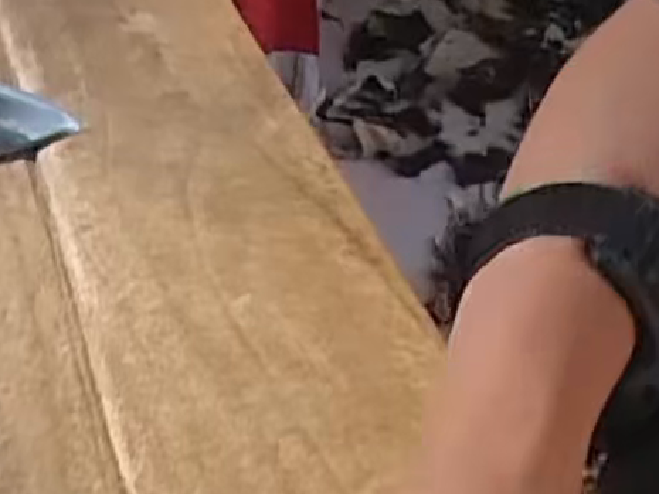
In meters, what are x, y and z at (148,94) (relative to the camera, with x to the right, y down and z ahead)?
(-0.079, -0.067, 0.429)

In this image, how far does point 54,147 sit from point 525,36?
151.3 cm

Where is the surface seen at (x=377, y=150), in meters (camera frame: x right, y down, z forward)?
(0.078, -0.160, 1.638)

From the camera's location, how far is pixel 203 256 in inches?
14.64

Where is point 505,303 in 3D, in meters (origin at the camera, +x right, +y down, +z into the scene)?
(0.040, 0.013, 0.233)

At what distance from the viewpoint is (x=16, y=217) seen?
388 mm

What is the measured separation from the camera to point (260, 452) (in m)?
0.322

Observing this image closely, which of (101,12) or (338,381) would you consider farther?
(101,12)

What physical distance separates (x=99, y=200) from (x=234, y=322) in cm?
8.2

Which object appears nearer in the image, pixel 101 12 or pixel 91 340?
pixel 91 340

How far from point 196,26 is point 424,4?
142.6cm

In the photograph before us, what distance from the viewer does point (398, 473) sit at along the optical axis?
0.313 meters

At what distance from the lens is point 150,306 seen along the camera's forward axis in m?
0.359

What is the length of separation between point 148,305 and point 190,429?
0.053 metres

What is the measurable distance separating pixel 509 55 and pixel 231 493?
1553mm

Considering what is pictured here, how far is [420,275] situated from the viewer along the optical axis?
1.520m

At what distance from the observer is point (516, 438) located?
21.0 cm

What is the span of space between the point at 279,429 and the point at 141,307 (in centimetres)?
7.1

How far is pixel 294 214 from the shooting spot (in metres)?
0.382

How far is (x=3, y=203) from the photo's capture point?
0.393 metres
